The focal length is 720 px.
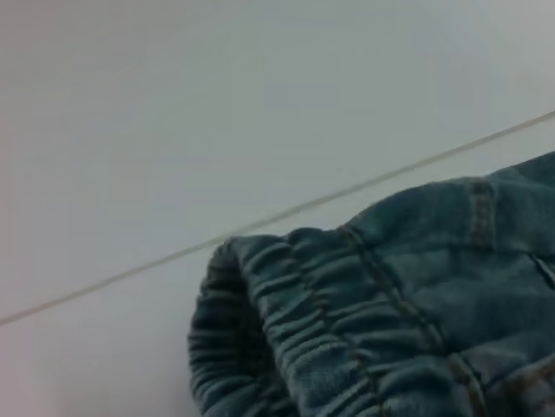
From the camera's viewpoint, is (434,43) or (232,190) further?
(434,43)

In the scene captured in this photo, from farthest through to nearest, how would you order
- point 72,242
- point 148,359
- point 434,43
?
1. point 434,43
2. point 72,242
3. point 148,359

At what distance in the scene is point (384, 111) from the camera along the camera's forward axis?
0.407m

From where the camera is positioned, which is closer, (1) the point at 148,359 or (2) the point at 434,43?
(1) the point at 148,359

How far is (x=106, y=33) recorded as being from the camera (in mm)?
523

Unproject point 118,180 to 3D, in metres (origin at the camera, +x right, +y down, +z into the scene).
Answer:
(-0.083, -0.015, 0.378)

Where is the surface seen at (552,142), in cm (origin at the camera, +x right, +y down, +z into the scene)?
(13.8, -3.3, 37.2)

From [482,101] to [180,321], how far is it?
215 mm

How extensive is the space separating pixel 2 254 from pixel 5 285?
0.073ft

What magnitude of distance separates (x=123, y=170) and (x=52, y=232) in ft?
0.178

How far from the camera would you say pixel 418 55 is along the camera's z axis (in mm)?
455

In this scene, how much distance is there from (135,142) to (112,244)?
0.285 ft

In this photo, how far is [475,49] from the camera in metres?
0.454

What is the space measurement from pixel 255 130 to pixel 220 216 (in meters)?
0.076

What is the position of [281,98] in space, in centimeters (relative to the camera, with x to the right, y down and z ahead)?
(0.2, -6.5, 42.9)

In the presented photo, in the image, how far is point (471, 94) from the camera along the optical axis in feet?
1.354

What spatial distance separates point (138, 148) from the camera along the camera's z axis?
0.401 m

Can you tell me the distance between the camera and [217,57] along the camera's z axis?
47.7cm

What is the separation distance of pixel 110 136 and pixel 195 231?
0.106 m

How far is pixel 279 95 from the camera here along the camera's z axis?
0.432m

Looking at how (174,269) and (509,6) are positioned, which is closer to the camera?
(174,269)

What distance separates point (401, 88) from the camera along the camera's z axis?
1.396 ft

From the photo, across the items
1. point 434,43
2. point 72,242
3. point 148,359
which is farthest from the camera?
point 434,43
